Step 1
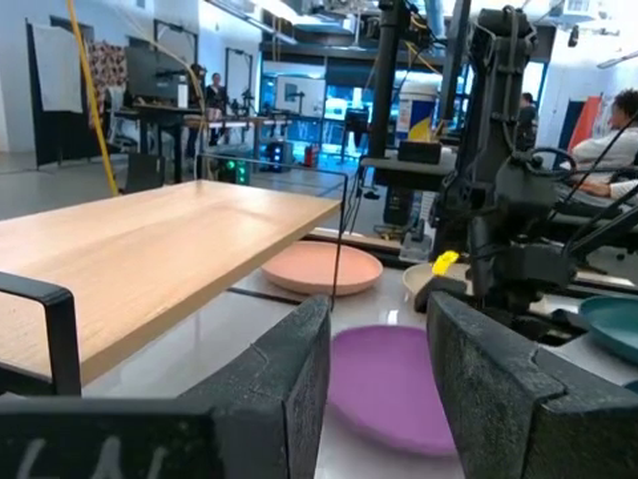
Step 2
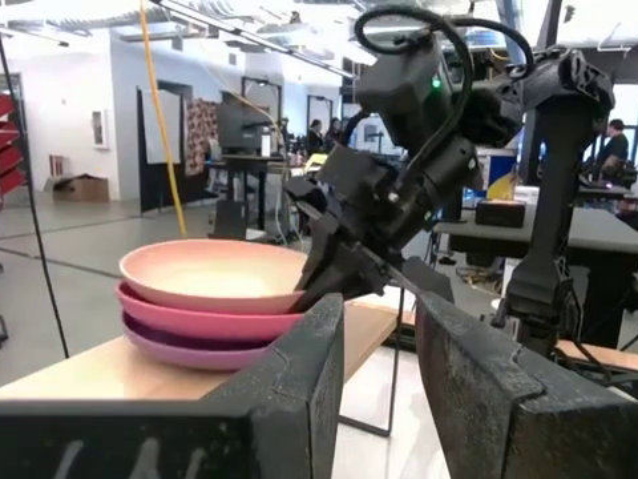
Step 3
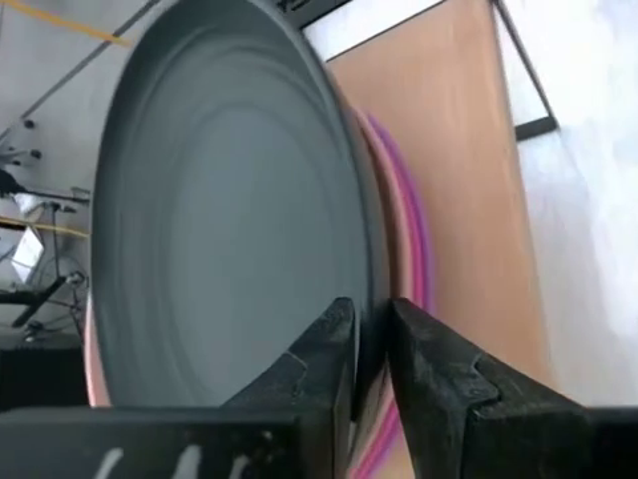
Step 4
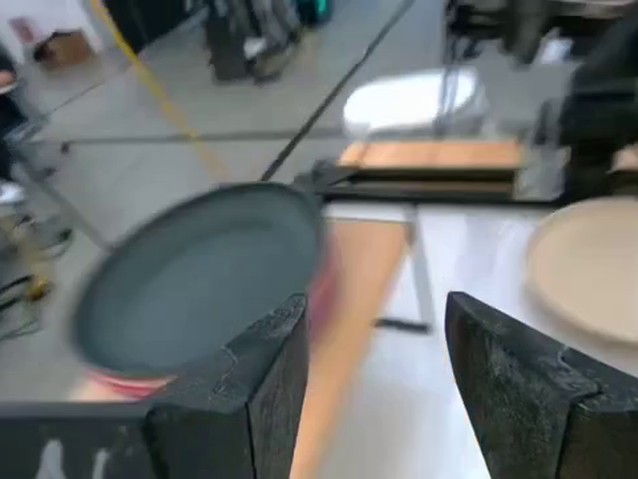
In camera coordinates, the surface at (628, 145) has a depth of 46.0 centimeters.
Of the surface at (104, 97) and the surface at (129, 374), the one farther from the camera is the surface at (104, 97).
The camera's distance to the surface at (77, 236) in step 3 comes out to 251.8 centimeters.
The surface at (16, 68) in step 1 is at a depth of 494.9 centimeters.
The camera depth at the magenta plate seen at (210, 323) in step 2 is 31.9 centimeters.
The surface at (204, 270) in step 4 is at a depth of 33.7 centimeters.
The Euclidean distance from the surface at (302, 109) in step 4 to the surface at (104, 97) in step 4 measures 251.4 centimeters.
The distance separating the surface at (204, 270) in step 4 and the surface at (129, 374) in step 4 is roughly 9.4 centimeters.
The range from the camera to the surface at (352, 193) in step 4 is 62.8 centimeters.
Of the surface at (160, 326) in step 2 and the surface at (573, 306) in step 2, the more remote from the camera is the surface at (573, 306) in step 2.
